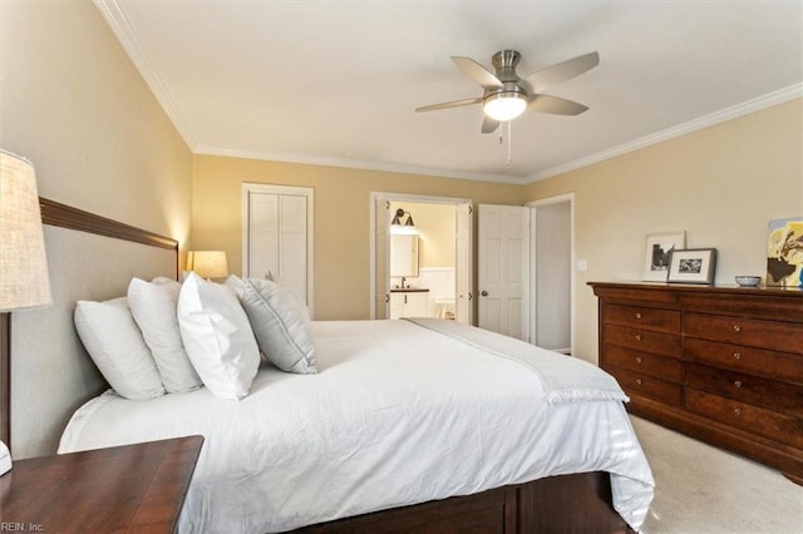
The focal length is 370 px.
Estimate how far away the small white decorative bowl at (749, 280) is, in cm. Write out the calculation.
Edge pixels: (735, 281), (761, 281)
True span ≈ 18.3 cm
Span in pixels = 761 - 735 = 26 px
Distance = focal length · true span / span in pixels = 370 · 18.3 / 26 = 260.4 cm
